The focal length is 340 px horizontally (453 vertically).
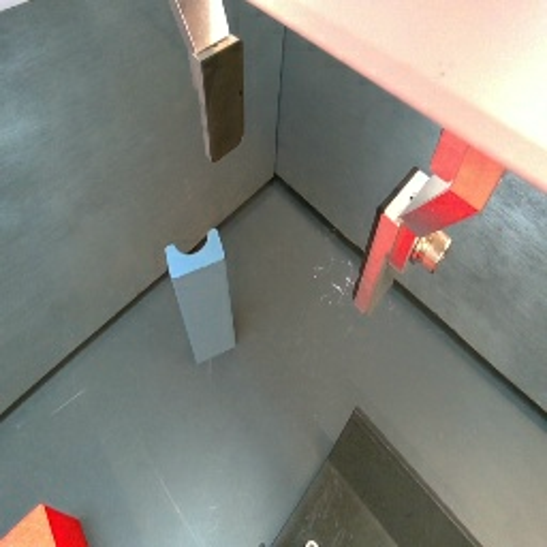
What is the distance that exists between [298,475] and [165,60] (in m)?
0.316

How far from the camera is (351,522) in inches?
9.52

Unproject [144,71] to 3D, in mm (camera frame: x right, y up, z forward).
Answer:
(-120, 150, 325)

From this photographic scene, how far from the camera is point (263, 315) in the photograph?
0.329 m

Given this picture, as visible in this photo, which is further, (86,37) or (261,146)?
(261,146)

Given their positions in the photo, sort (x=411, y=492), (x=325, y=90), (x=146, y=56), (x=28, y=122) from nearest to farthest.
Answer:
(x=411, y=492)
(x=28, y=122)
(x=146, y=56)
(x=325, y=90)

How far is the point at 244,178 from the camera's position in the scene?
1.271ft

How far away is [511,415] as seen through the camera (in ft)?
0.927

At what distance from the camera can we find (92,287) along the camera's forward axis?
0.309 meters

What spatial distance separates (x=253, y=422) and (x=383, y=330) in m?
0.140

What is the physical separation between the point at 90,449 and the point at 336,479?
0.199 m

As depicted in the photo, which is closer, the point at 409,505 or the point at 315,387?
the point at 409,505

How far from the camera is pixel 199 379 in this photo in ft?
0.982

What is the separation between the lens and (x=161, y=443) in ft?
0.900

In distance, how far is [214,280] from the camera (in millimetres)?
245

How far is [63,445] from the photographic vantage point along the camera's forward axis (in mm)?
274

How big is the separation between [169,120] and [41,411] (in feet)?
0.767

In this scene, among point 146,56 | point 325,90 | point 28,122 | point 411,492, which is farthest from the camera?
point 325,90

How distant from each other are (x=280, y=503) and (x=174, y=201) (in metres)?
0.234

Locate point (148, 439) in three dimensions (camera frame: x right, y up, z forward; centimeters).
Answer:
(-9.8, -10.1, 27.6)

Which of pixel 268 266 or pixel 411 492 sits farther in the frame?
pixel 268 266

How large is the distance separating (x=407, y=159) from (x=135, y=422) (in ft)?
1.025

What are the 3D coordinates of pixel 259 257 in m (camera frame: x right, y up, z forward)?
(-0.008, 0.015, 0.362)
